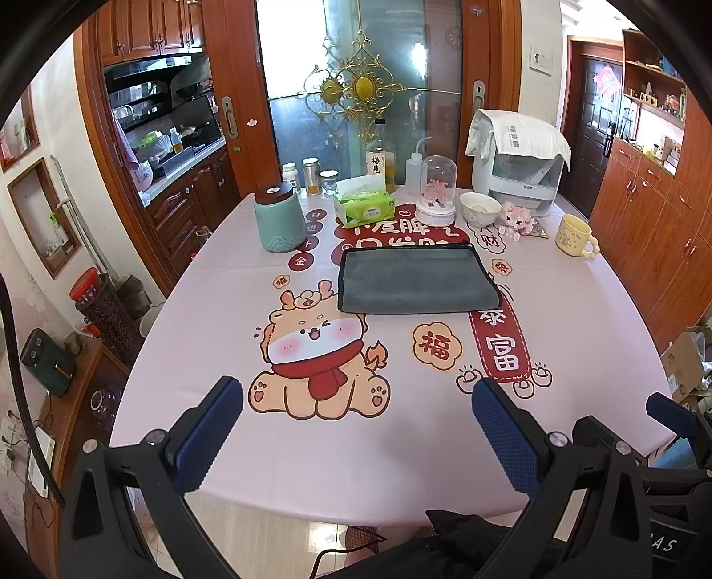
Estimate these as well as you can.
Q: Taking x as the pixel column, increasing rightward, which object would argmin over x return: the teal jar or the pink toy?
A: the teal jar
Q: Suppose a toss meant for the yellow mug hit the teal jar instead. Did it go wide to the right or left of the target, as seen by the camera?
A: left
Q: If a text caption were centered exactly between the pink toy and the green tissue pack, on which side of the caption would the green tissue pack be: right or left?
A: left
Q: A person stands in front of the camera, facing it. Which of their hands, left or right, is farther from the white bowl near (479, 208)?
A: right
